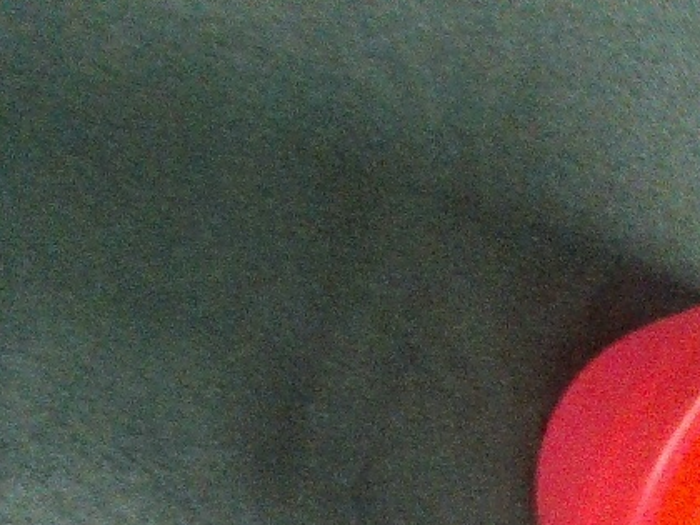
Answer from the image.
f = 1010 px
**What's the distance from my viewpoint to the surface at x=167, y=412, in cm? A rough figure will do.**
Its depth is about 17 centimetres.

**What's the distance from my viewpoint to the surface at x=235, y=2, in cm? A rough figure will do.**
Its depth is about 17 centimetres.

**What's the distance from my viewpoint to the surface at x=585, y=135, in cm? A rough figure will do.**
Its depth is about 17 centimetres.

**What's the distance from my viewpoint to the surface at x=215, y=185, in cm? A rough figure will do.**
Its depth is about 17 centimetres.

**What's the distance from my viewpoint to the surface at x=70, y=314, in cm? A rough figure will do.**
Its depth is about 17 centimetres.

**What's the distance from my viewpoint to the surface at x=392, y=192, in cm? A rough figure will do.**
Its depth is about 17 centimetres.

